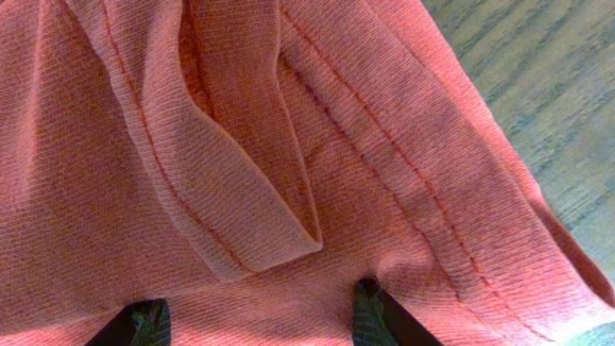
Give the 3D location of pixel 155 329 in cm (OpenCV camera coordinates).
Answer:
(-2.7, 2.8, 8.2)

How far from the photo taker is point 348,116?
87mm

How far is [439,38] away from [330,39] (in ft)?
0.06

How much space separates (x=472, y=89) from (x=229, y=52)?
44mm

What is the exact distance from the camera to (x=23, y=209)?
8.3cm

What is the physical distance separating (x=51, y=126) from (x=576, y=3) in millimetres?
97

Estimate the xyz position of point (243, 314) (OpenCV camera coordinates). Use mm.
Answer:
(-13, 29, 97)

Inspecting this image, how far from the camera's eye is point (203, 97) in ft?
0.27

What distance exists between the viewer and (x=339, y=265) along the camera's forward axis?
9.4 cm

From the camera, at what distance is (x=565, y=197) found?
0.10 meters

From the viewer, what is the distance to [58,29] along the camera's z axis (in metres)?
0.08

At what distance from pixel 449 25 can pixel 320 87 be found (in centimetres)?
2.6

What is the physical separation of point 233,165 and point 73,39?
3.6 cm

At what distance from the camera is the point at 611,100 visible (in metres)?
0.09

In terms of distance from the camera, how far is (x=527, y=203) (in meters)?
0.09

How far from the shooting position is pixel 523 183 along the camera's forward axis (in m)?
0.09

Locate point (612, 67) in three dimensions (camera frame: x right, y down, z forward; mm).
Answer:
(56, -20, 91)

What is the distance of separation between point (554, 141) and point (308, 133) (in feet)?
0.15
